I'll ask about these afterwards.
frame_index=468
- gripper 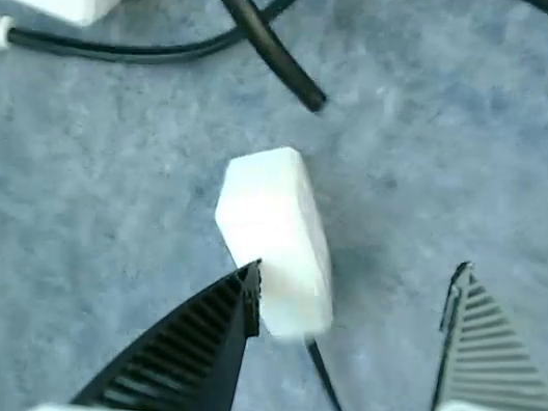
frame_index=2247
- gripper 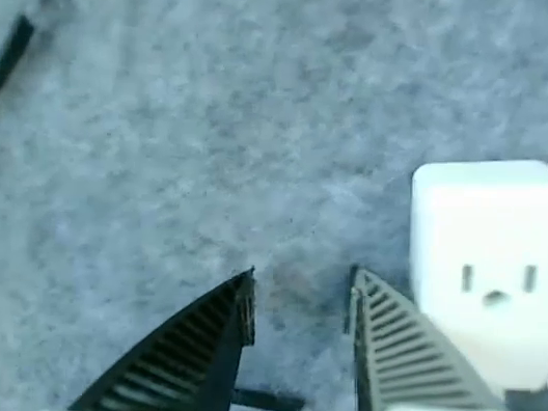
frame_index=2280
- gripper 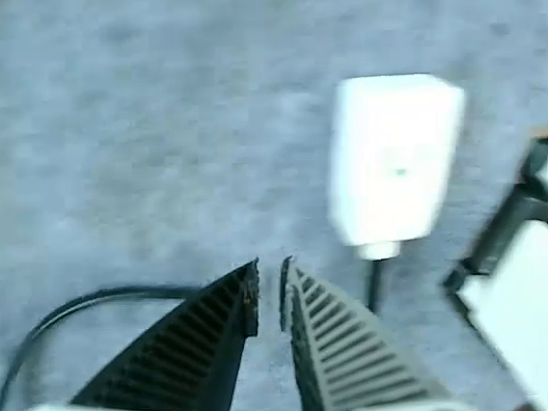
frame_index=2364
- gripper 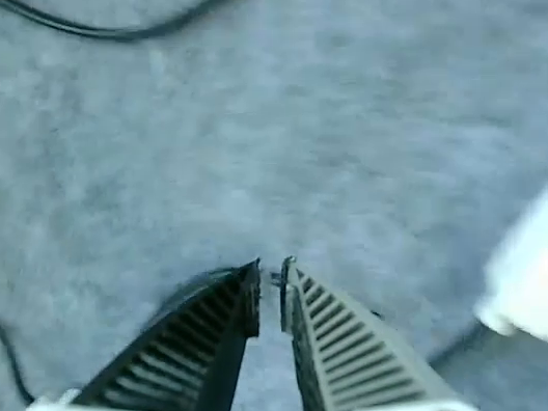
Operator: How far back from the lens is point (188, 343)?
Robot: 100 mm
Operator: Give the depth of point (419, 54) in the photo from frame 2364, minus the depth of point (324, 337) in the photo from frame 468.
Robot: -32 mm
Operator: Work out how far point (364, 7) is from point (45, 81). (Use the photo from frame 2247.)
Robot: 88 mm
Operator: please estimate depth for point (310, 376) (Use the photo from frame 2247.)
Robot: 143 mm
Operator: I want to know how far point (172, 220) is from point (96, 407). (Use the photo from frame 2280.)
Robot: 84 mm
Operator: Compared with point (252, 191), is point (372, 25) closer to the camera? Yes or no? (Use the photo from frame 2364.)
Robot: yes
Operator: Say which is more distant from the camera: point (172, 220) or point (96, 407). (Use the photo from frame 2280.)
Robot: point (172, 220)
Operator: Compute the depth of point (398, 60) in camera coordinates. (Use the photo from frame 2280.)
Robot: 146 mm
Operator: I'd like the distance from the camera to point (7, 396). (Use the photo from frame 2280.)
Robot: 180 mm
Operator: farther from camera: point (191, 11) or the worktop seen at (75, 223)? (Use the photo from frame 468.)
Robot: the worktop seen at (75, 223)
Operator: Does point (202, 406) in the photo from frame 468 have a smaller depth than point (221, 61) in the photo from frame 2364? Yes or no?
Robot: yes
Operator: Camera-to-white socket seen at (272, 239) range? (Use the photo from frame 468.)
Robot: 137 mm
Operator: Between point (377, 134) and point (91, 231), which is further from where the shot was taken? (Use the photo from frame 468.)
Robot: point (91, 231)
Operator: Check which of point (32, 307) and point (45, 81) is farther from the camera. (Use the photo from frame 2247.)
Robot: point (32, 307)
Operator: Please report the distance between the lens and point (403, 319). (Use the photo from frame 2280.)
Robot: 193 mm
